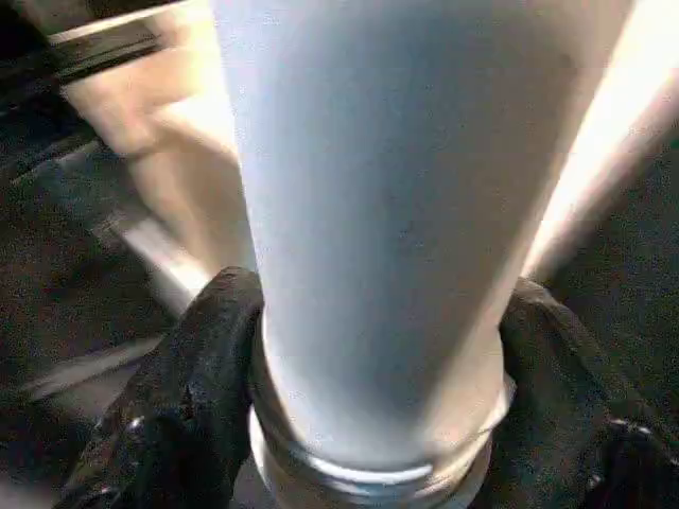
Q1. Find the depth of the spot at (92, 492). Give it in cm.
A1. Approximately 5.5 centimeters.

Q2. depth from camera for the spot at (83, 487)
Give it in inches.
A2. Depth: 2.2 inches.

